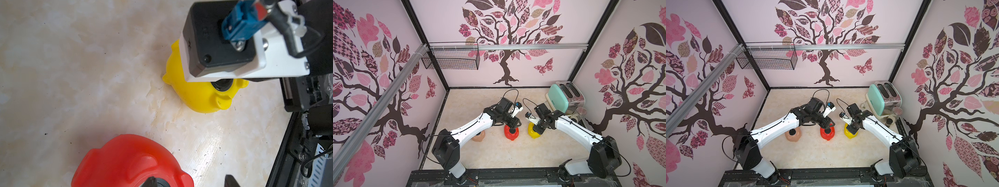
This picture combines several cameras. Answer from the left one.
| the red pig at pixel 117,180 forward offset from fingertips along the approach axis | 1.3 in |
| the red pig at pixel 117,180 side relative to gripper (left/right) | Left |
